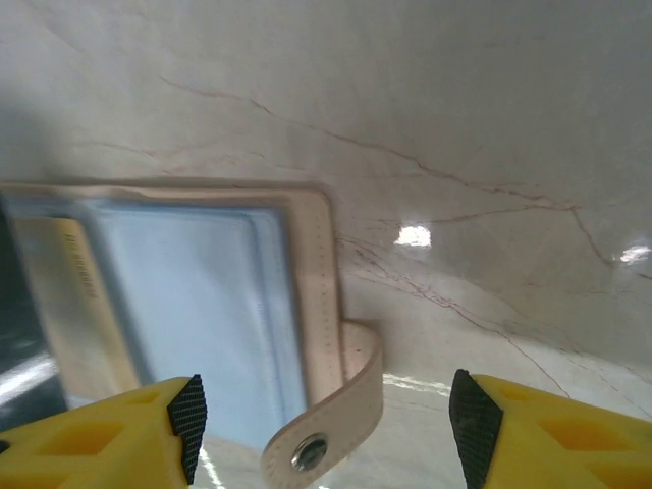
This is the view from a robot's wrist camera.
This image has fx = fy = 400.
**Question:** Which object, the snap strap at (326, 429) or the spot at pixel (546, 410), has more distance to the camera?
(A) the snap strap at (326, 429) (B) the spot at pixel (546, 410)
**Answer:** A

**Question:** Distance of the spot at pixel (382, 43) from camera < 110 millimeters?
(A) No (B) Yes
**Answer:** B

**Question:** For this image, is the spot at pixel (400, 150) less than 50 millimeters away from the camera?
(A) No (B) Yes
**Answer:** A

